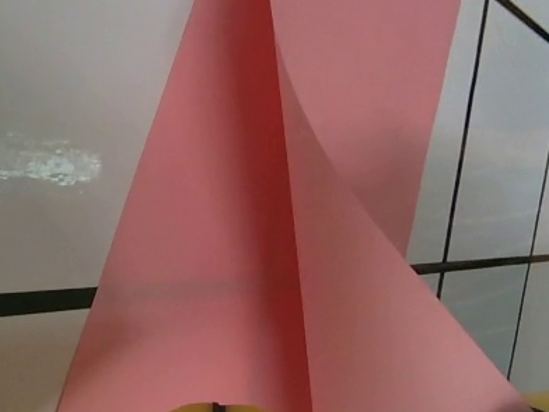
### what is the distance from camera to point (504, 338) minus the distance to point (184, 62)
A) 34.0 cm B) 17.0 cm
B

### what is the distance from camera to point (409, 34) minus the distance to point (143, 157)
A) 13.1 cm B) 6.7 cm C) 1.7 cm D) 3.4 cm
B

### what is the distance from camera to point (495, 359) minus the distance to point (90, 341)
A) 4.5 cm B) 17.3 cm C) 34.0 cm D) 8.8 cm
B

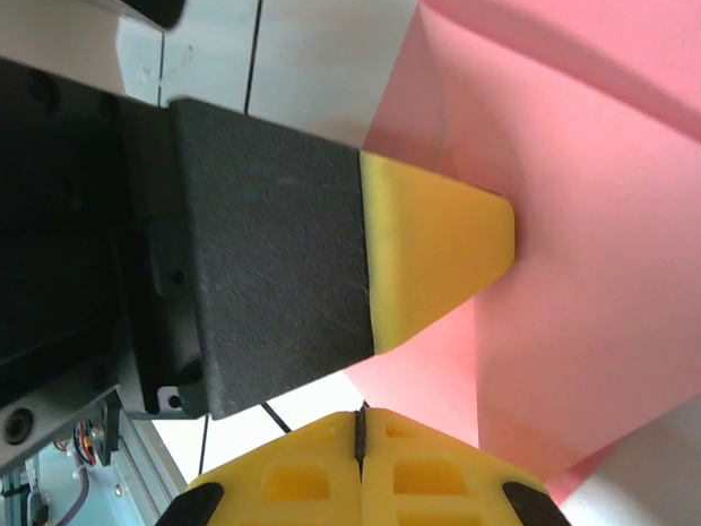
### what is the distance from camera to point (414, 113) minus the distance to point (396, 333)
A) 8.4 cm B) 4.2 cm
B

